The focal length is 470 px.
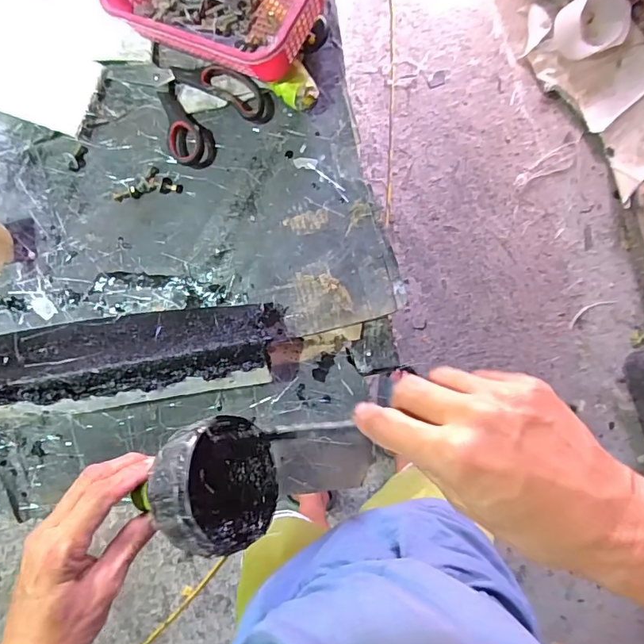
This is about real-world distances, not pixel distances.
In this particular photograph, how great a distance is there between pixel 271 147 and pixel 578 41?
1.16 meters

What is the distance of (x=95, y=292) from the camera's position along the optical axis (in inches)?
21.34

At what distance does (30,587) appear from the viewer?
284mm

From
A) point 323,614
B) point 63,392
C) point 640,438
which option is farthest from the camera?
point 640,438

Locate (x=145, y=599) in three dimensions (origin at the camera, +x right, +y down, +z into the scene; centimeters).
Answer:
(-47.5, 74.9, 126.8)

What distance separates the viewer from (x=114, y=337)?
0.50 meters

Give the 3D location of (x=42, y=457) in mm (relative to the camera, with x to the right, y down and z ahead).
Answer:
(-325, 157, 549)

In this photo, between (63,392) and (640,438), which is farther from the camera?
(640,438)

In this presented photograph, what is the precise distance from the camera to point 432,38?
1334mm

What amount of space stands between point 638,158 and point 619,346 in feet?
1.72

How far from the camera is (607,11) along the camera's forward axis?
1.24 metres

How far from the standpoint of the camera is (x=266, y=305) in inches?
20.08

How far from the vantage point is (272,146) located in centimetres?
51.4

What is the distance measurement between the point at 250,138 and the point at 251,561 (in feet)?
1.87

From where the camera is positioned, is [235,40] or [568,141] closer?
[235,40]

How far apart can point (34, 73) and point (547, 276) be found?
1230mm

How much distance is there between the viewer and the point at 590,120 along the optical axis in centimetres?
129.1

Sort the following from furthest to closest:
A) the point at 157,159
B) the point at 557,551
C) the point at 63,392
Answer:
the point at 157,159
the point at 63,392
the point at 557,551

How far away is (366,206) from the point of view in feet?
1.61

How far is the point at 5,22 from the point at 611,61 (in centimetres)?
145.1

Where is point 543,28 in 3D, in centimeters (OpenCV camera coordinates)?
(61.0, -80.7, 129.7)

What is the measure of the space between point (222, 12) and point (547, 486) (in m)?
0.54

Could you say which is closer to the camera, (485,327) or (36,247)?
(36,247)
